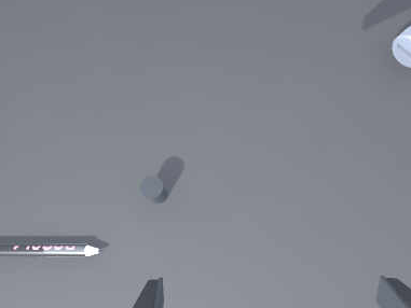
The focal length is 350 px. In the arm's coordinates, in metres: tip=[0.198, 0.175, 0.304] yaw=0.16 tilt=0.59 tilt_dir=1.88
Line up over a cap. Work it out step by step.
Cap: at (154, 189)
Where the gripper would land: (248, 275)
Offset right in the picture ≈ -0.085 m
Offset up in the picture ≈ 0.078 m
Picture right, in the arm's axes = (cos(yaw), sin(yaw)) = (cos(0.16), sin(0.16)) = (0.987, 0.159)
Picture up, in the arm's axes = (-sin(yaw), cos(yaw)) = (-0.159, 0.987)
Move = offset right × picture right + offset up × picture up = -0.085 × (0.987, 0.159) + 0.078 × (-0.159, 0.987) = (-0.096, 0.063) m
Target = tip + move = (0.198, 0.175) + (-0.096, 0.063) = (0.102, 0.238) m
Distance to move = √((-0.096)² + 0.063²) = 0.115 m
Lined up before moving (within 0.02 m)? 0.115 ≥ 0.02, so no
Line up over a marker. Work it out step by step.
Marker: at (33, 250)
Where the gripper would land: (248, 275)
Offset right in the picture ≈ -0.210 m
Offset up in the picture ≈ 0.025 m
Picture right, in the arm's axes = (cos(yaw), sin(yaw)) = (cos(0.16), sin(0.16)) = (0.987, 0.159)
Picture up, in the arm's axes = (-sin(yaw), cos(yaw)) = (-0.159, 0.987)
Move = offset right × picture right + offset up × picture up = -0.210 × (0.987, 0.159) + 0.025 × (-0.159, 0.987) = (-0.211, -0.009) m
Target = tip + move = (0.198, 0.175) + (-0.211, -0.009) = (-0.013, 0.166) m
Distance to move = √((-0.211)² + (-0.009)²) = 0.211 m
Lined up before moving (within 0.02 m)? 0.211 ≥ 0.02, so no
